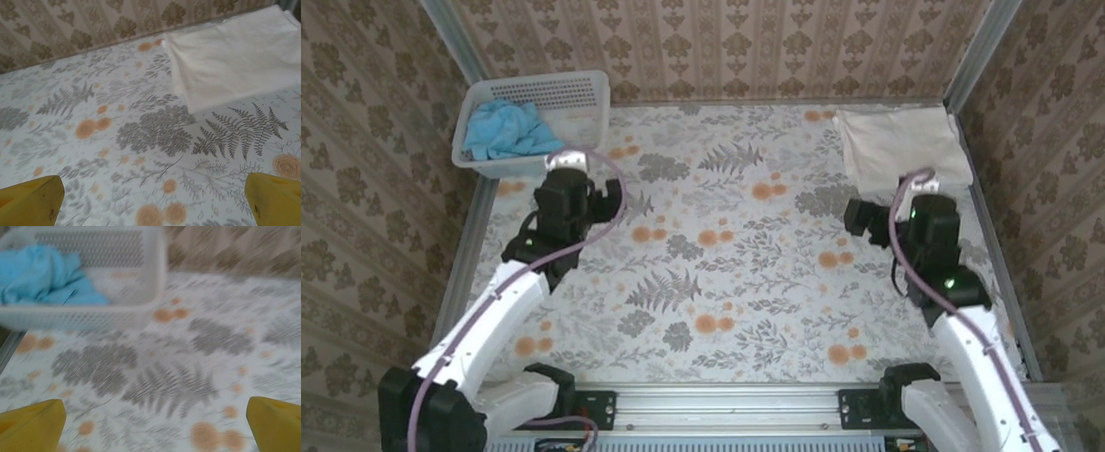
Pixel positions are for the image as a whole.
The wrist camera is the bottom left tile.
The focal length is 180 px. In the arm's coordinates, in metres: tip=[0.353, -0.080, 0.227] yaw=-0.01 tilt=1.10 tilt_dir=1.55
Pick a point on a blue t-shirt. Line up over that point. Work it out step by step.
Blue t-shirt: at (42, 276)
Where the gripper would land: (151, 450)
Offset right in the image ≈ -0.203 m
Offset up in the image ≈ 0.265 m
Image right, in the arm's axes = (cos(yaw), sin(yaw)) = (cos(-0.01), sin(-0.01)) = (1.000, -0.010)
Image up, in the arm's axes = (-sin(yaw), cos(yaw)) = (0.010, 1.000)
Move = offset right · image right + offset up · image up = -0.203 · (1.000, -0.010) + 0.265 · (0.010, 1.000) = (-0.200, 0.267) m
Target = tip + move = (0.353, -0.080) + (-0.200, 0.267) = (0.153, 0.187) m
Distance to move = √((-0.200)² + 0.267²) = 0.334 m
Lined up before moving (within 0.02 m)? 0.334 ≥ 0.02, so no
